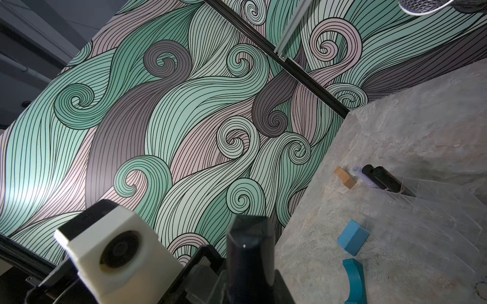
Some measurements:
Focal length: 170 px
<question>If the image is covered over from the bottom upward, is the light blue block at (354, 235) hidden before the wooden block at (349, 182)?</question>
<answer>Yes.</answer>
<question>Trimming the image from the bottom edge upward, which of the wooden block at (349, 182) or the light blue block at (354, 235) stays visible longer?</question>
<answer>The wooden block.</answer>
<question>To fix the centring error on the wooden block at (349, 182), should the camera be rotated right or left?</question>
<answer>Right.</answer>
